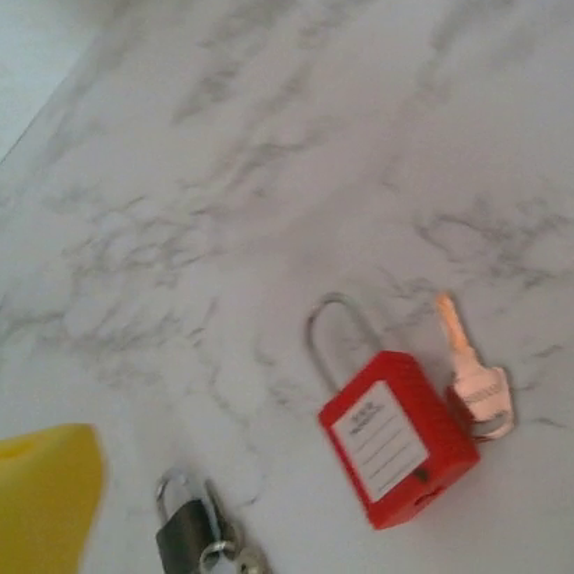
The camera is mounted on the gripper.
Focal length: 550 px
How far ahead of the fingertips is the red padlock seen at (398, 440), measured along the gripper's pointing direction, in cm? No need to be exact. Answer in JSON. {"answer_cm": 7}
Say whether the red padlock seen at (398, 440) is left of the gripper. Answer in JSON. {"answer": false}
